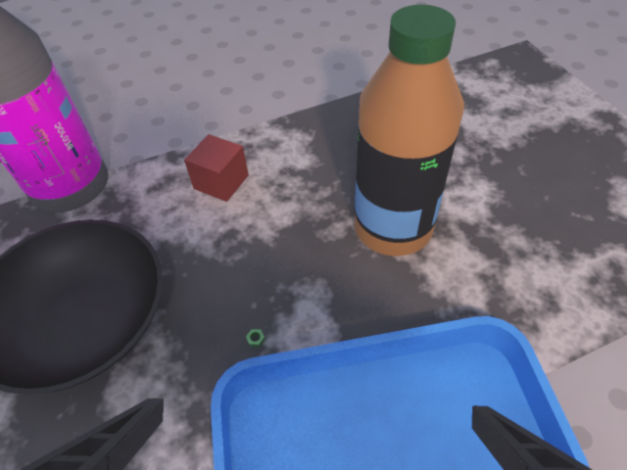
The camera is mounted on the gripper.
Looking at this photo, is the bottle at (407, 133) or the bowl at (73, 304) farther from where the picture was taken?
bowl
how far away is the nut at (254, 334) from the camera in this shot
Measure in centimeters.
30.2
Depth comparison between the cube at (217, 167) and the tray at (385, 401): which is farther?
cube
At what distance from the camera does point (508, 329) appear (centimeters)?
27.1
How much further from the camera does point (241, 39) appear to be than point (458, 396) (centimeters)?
23.2
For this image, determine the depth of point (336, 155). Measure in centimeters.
39.7
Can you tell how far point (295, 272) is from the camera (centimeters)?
33.1
